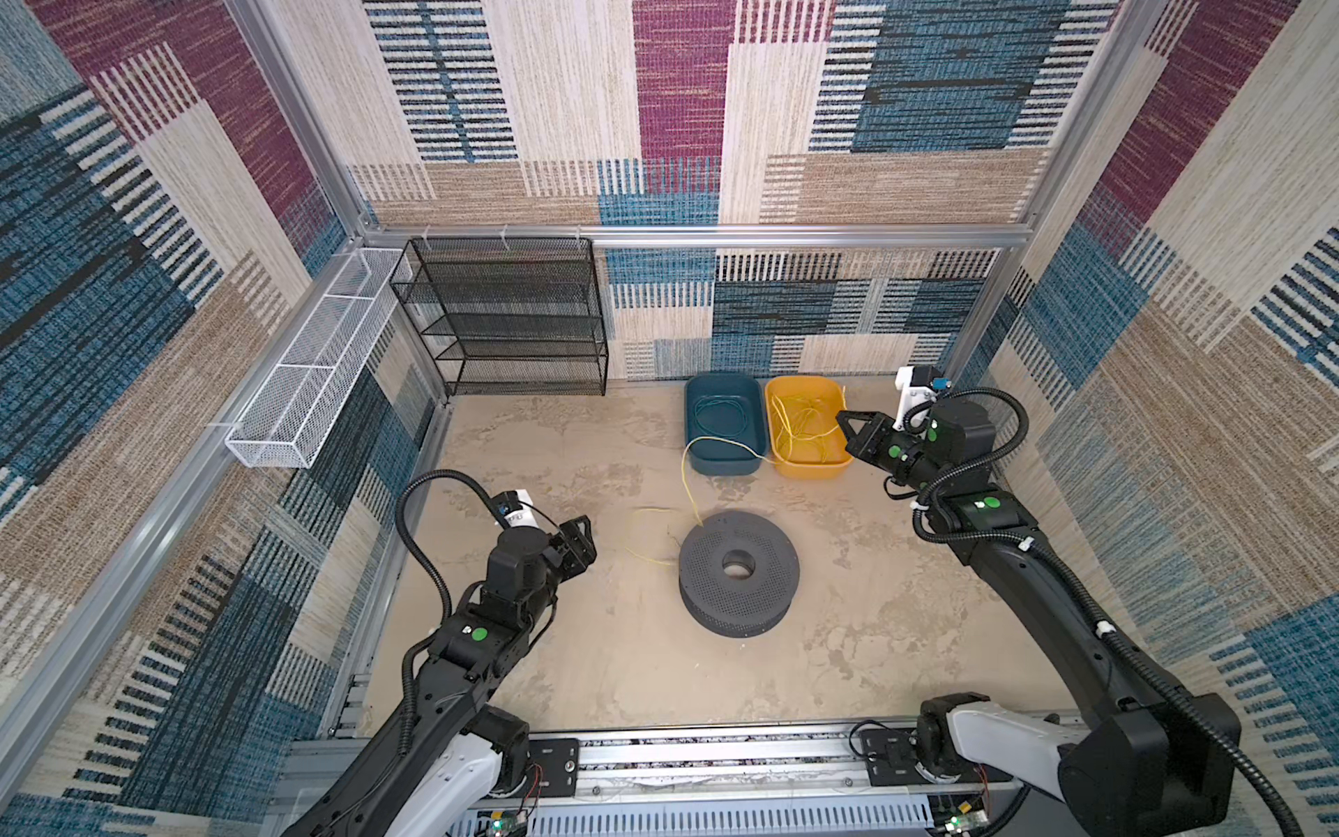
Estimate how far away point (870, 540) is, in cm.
97.7
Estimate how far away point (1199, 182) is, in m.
0.670
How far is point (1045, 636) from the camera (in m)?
0.484
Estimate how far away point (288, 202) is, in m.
0.797
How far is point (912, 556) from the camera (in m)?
0.961
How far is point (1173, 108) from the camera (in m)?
0.709
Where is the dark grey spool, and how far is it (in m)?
(739, 571), 0.926 m
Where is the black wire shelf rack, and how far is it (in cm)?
(492, 315), 112.2 cm
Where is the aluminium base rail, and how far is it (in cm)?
(763, 780), 73.3 cm
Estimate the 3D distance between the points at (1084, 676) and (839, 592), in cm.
47.4
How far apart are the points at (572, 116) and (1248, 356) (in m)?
0.944
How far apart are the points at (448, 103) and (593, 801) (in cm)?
103.3
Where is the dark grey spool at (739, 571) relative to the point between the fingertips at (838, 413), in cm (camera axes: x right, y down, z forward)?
-13.0, 27.0, 14.0
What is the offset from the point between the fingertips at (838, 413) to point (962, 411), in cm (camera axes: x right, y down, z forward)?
8.0, 0.4, -19.1
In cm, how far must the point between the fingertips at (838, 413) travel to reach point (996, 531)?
29.2
